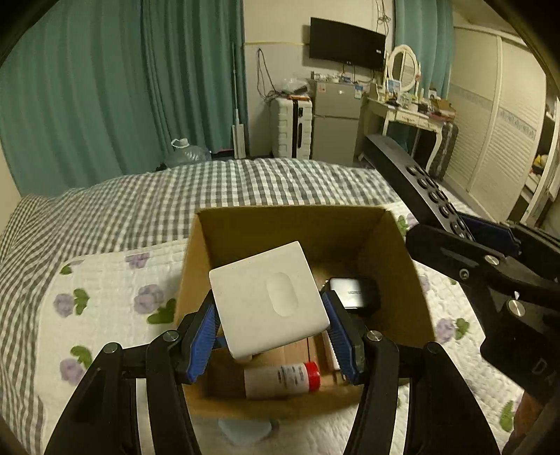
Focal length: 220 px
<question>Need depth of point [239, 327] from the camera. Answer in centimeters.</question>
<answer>9.1 centimeters</answer>
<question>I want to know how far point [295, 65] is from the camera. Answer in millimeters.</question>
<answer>1449 millimeters</answer>
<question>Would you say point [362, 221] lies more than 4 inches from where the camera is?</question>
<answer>Yep</answer>
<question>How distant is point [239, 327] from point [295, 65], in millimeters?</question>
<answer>2101 millimeters</answer>
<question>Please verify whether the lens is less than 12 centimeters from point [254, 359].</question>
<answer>Nope</answer>
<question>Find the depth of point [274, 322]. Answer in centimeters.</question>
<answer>9.1 centimeters</answer>
